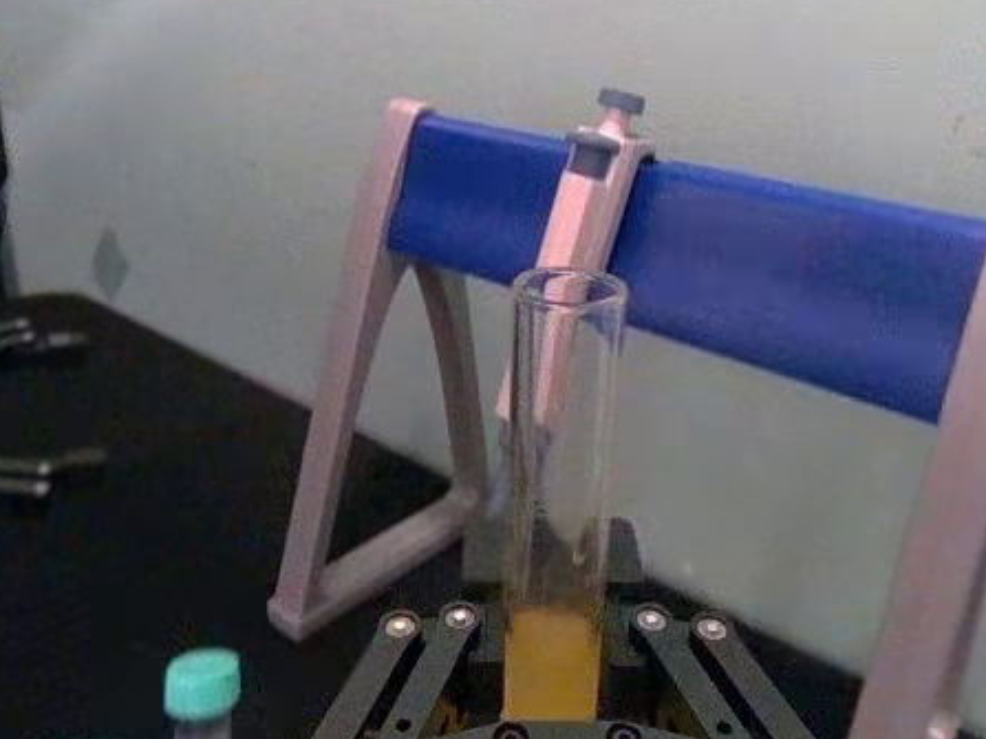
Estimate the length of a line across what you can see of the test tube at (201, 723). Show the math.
Actual span ≈ 1.7 cm
Endpoints: (173, 723), (230, 723)
Span in the image = 230 - 173 = 57 px
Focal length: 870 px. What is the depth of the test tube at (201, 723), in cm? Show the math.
Depth = focal length · actual span / span in the image = 870 · 1.7 / 57 = 25.9 cm
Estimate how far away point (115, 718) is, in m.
0.394
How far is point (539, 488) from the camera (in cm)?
12.8
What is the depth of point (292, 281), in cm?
68.8
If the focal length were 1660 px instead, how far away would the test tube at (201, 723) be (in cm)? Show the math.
Depth = focal length · actual span / span in the image = 1660 · 1.7 / 57 = 49.5 cm
